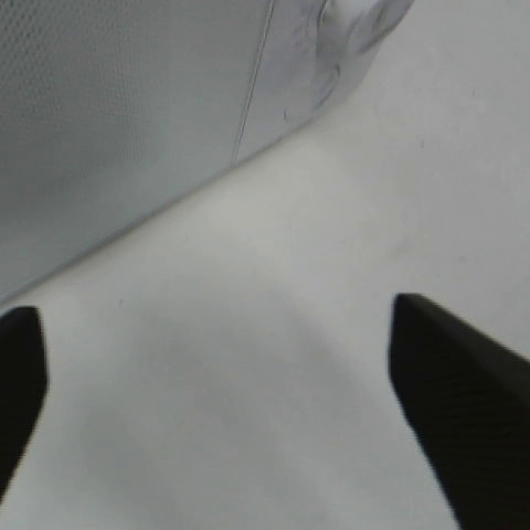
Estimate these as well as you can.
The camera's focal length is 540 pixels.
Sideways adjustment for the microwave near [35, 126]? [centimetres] 5.3 centimetres left
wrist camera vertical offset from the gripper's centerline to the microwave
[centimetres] 4.6 centimetres up
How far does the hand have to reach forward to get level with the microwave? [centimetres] 6.3 centimetres
